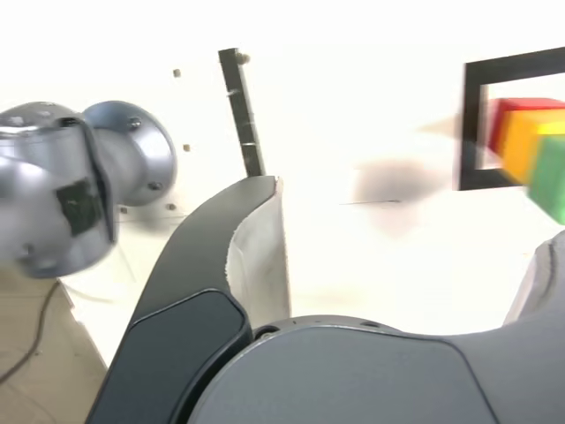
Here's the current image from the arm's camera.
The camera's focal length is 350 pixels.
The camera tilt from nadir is 28°.
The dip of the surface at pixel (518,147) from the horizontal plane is 88°.
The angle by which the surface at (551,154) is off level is 87°.
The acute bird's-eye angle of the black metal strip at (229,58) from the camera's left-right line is 80°.
